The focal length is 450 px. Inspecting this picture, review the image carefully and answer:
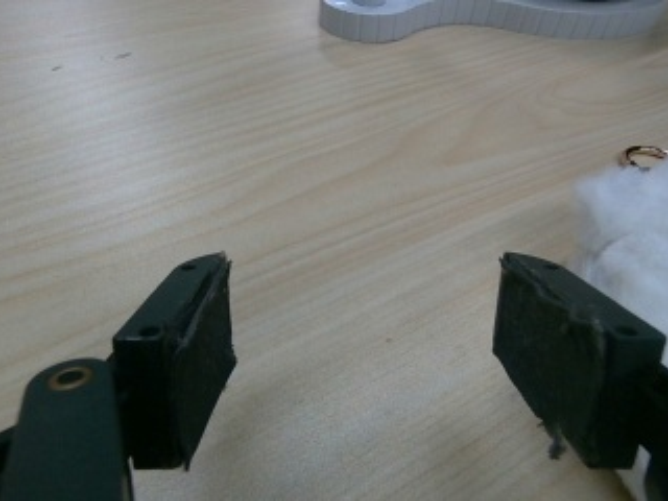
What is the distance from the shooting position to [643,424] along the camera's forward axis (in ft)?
0.216

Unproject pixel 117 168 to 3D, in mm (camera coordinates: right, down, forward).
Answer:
(-85, -32, 176)

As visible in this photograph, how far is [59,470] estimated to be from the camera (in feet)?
0.158

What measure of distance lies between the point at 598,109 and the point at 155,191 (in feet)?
0.683

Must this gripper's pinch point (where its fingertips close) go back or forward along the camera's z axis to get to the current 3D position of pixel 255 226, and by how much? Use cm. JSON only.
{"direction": "forward", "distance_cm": 4.5}

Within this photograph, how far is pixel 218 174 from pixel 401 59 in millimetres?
131

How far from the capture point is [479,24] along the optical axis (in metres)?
0.280

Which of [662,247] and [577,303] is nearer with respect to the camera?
[577,303]

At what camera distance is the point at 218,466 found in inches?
4.18

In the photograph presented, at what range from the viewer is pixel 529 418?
0.387 ft

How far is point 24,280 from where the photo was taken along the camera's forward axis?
13.8 centimetres

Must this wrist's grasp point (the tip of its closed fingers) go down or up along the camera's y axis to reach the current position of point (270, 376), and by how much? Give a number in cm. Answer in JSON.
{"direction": "down", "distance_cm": 2.6}

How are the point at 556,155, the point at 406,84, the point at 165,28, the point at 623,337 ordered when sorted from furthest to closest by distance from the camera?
the point at 165,28
the point at 406,84
the point at 556,155
the point at 623,337

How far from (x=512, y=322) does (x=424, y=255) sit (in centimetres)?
6.3

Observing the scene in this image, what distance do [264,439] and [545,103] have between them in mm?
204

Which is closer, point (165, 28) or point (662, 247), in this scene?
point (662, 247)

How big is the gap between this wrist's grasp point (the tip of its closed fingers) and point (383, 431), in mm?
38

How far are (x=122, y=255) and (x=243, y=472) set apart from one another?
8.1 centimetres

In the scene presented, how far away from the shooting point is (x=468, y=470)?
10.9 cm

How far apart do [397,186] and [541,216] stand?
55 millimetres

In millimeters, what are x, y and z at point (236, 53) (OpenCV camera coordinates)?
(-52, -106, 242)

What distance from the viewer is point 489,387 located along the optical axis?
0.404 feet

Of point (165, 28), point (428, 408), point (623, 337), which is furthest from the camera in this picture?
point (165, 28)

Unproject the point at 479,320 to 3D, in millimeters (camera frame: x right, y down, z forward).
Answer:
(44, 21, 138)

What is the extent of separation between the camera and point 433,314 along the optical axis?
0.454 ft

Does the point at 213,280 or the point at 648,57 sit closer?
the point at 213,280

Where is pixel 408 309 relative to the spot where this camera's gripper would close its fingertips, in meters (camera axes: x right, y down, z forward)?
(0.015, 0.011, 0.025)
